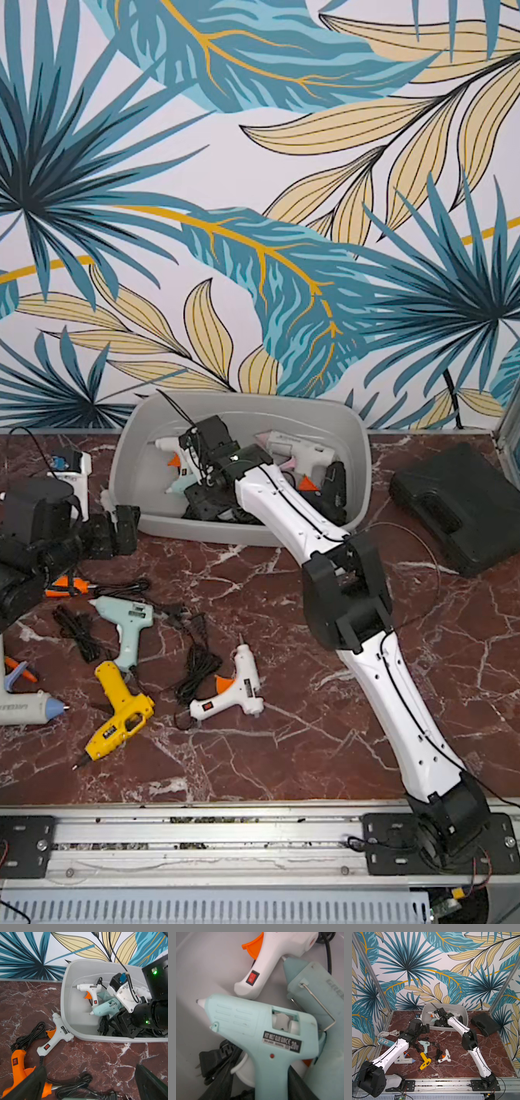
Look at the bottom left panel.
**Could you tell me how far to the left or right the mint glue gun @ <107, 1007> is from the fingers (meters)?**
right: 0.060

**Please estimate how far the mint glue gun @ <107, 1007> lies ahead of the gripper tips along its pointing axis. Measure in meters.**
0.238

